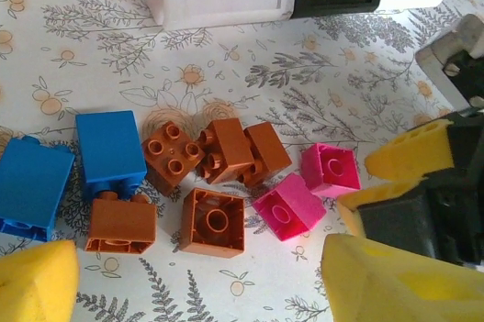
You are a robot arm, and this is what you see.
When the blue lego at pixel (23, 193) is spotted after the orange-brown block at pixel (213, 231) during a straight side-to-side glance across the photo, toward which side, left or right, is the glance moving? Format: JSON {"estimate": "left"}
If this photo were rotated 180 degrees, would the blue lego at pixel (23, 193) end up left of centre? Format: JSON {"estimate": "no"}
